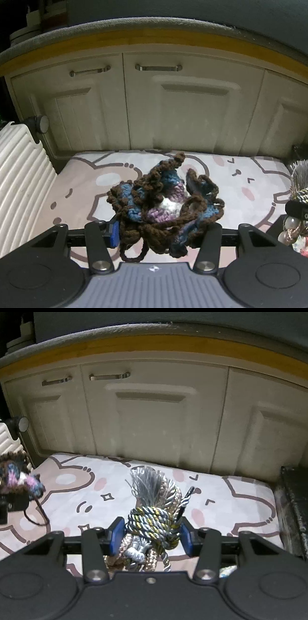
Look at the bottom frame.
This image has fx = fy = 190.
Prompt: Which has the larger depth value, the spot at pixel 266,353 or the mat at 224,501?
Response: The mat at 224,501.

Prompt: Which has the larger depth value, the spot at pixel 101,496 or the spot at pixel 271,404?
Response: The spot at pixel 101,496.

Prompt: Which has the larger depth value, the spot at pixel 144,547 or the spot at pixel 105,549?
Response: The spot at pixel 144,547.

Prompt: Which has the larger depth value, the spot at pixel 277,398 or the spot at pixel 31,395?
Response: The spot at pixel 31,395.

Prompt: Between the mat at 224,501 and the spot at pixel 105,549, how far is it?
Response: 15.5 inches.

